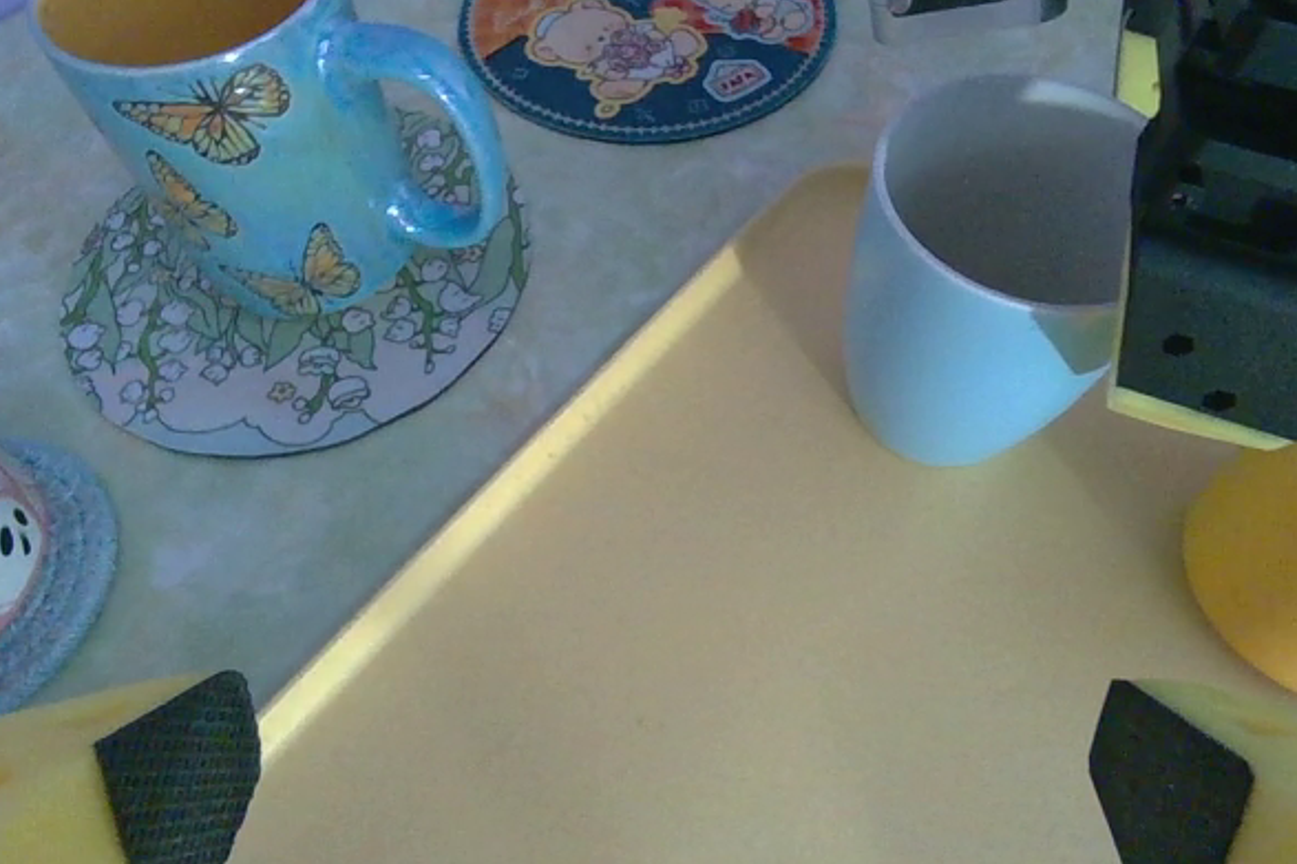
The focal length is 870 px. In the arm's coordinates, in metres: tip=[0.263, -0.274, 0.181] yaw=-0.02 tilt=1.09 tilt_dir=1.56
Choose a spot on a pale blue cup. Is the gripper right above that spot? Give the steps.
Pale blue cup: pixel (975, 286)
Where the gripper would land: (683, 838)
Gap right in the image: about 0.067 m
Gap up in the image: about 0.103 m
Image right, in the arm's axes = (cos(yaw), sin(yaw)) = (cos(-0.02), sin(-0.02)) = (1.000, -0.020)
Image up, in the arm's axes = (-sin(yaw), cos(yaw)) = (0.020, 1.000)
Move = gap right * image right + gap up * image up = 0.067 * (1.000, -0.020) + 0.103 * (0.020, 1.000) = (0.069, 0.102) m
New position = tip + move = (0.263, -0.274) + (0.069, 0.102) = (0.332, -0.172) m
Length of the move = sqrt(0.069^2 + 0.102^2) = 0.123 m
Lined up (within 0.02 m)? 0.123 >= 0.02, so no
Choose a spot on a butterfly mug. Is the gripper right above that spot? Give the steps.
Butterfly mug: pixel (230, 87)
Where the gripper would land: (683, 838)
Gap right in the image: about -0.123 m
Gap up in the image: about 0.170 m
Image right, in the arm's axes = (cos(yaw), sin(yaw)) = (cos(-0.02), sin(-0.02)) = (1.000, -0.020)
Image up, in the arm's axes = (-sin(yaw), cos(yaw)) = (0.020, 1.000)
Move = gap right * image right + gap up * image up = -0.123 * (1.000, -0.020) + 0.170 * (0.020, 1.000) = (-0.120, 0.172) m
New position = tip + move = (0.263, -0.274) + (-0.120, 0.172) = (0.143, -0.102) m
Length of the move = sqrt((-0.120)^2 + 0.172^2) = 0.210 m
Lined up (within 0.02 m)? 0.210 >= 0.02, so no
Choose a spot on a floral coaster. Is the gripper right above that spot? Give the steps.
Floral coaster: pixel (239, 385)
Where the gripper would land: (683, 838)
Gap right in the image: about -0.160 m
Gap up in the image: about 0.143 m
Image right, in the arm's axes = (cos(yaw), sin(yaw)) = (cos(-0.02), sin(-0.02)) = (1.000, -0.020)
Image up, in the arm's axes = (-sin(yaw), cos(yaw)) = (0.020, 1.000)
Move = gap right * image right + gap up * image up = -0.160 * (1.000, -0.020) + 0.143 * (0.020, 1.000) = (-0.157, 0.146) m
New position = tip + move = (0.263, -0.274) + (-0.157, 0.146) = (0.106, -0.128) m
Length of the move = sqrt((-0.157)^2 + 0.146^2) = 0.214 m
Lined up (within 0.02 m)? 0.214 >= 0.02, so no
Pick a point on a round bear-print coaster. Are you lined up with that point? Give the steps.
Round bear-print coaster: pixel (650, 16)
Where the gripper would land: (683, 838)
Gap right in the image: about -0.017 m
Gap up in the image: about 0.356 m
Image right, in the arm's axes = (cos(yaw), sin(yaw)) = (cos(-0.02), sin(-0.02)) = (1.000, -0.020)
Image up, in the arm's axes = (-sin(yaw), cos(yaw)) = (0.020, 1.000)
Move = gap right * image right + gap up * image up = -0.017 * (1.000, -0.020) + 0.356 * (0.020, 1.000) = (-0.010, 0.356) m
New position = tip + move = (0.263, -0.274) + (-0.010, 0.356) = (0.253, 0.082) m
Length of the move = sqrt((-0.010)^2 + 0.356^2) = 0.356 m
Lined up (within 0.02 m)? 0.356 >= 0.02, so no
